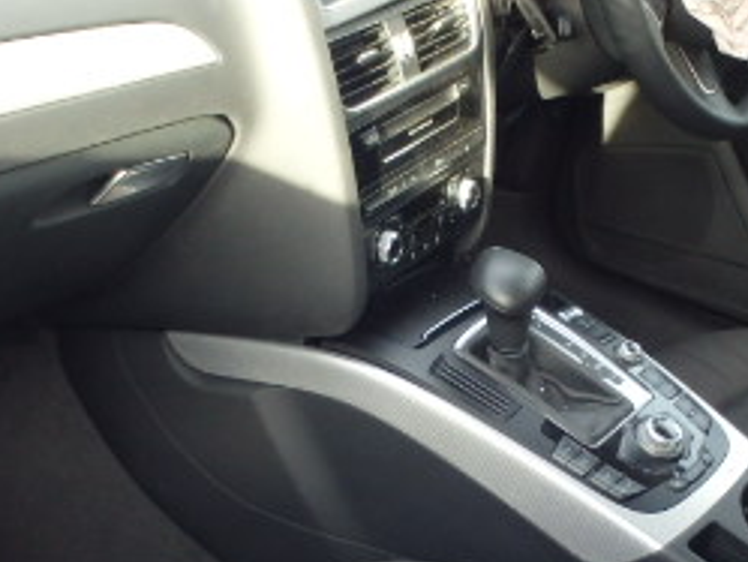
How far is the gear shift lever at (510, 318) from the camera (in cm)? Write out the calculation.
Opposite edges: (516, 250), (492, 366)
Actual span ≈ 9.5 cm
Span in the image = sqrt((516 - 492)^2 + (366 - 250)^2) = 118 px
Focal length ≈ 1550 px
Depth = focal length * actual span / span in the image = 1550 * 9.5 / 118 = 124.8 cm
